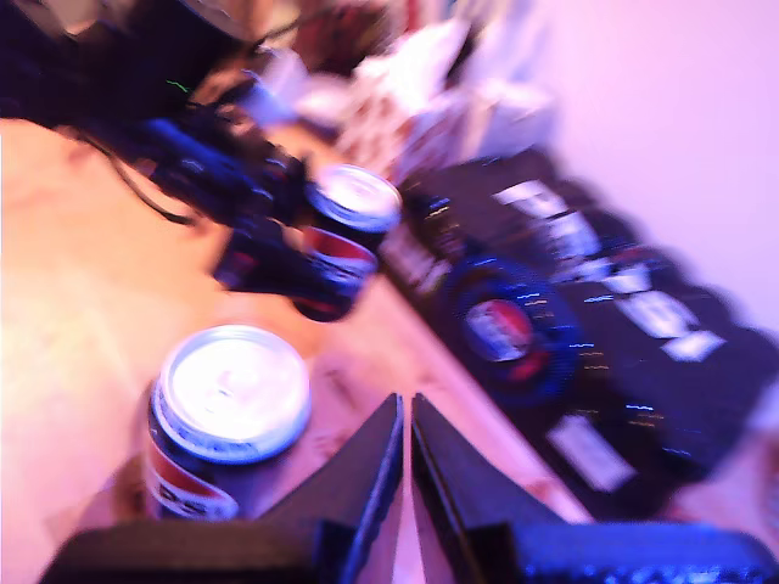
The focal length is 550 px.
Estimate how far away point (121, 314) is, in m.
0.490
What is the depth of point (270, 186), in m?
0.377
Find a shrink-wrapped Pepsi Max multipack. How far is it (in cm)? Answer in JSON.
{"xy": [623, 368], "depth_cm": 46.1}
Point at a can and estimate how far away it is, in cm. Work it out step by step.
Position in the image: (231, 394)
Edges: (148, 419), (304, 426)
Size in the image = √((304 − 148)² + (426 − 419)²) = 156 px
True size ≈ 5.9 cm
Distance = focal length × true size ÷ size in the image = 550 × 5.9 ÷ 156 = 20.8 cm
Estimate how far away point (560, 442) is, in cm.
49.0
